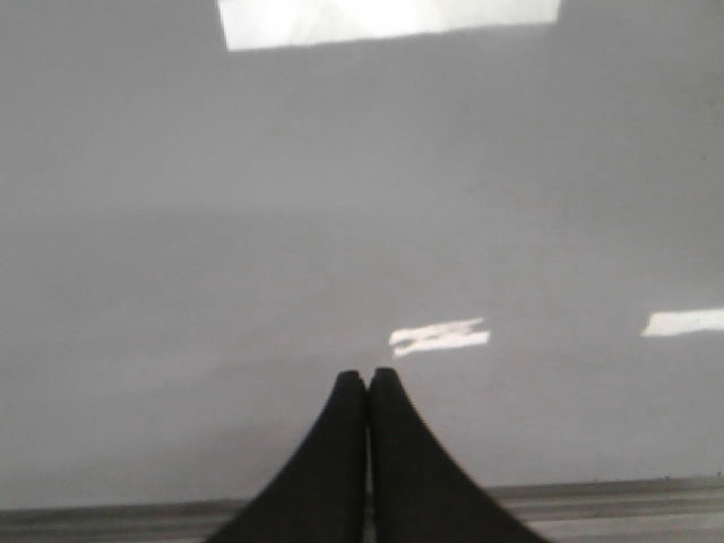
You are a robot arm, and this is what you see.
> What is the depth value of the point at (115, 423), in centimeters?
17.1cm
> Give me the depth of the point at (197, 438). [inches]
6.8in
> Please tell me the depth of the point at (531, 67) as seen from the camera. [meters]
0.165m
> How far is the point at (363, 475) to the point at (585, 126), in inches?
5.2in
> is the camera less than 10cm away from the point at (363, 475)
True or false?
true
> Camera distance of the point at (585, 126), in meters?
0.169m
